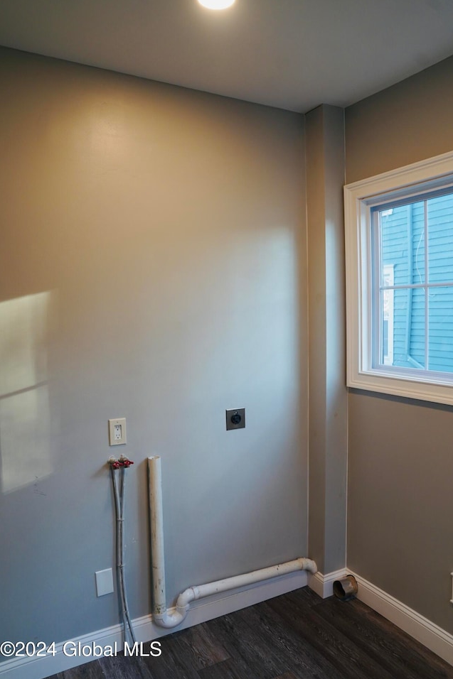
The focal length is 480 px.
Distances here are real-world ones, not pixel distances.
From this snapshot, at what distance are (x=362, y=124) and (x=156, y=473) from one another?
198 cm

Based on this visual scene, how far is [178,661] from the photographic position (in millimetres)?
2058

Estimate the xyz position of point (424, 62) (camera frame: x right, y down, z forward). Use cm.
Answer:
(84, -118, 202)

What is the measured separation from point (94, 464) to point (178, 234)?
1.10 metres

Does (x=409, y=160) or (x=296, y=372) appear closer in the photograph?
(x=409, y=160)

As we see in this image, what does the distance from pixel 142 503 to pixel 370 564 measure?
1.24 meters

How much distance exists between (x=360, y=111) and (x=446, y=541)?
2085 millimetres

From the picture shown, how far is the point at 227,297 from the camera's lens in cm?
234

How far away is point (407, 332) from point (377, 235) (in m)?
0.54

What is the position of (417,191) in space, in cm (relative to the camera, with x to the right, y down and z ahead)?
(89, -69, 220)

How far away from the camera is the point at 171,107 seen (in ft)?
7.18

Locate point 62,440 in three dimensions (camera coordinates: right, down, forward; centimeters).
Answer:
(-69, 42, 200)

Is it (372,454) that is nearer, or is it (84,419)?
(84,419)

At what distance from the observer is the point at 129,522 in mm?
2152

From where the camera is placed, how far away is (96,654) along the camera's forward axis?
2078mm

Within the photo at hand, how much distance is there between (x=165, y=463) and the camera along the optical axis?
7.28 feet

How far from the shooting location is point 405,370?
7.70 ft

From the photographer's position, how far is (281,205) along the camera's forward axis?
2498 millimetres

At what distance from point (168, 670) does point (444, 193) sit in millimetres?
2390

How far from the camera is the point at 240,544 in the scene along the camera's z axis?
245cm
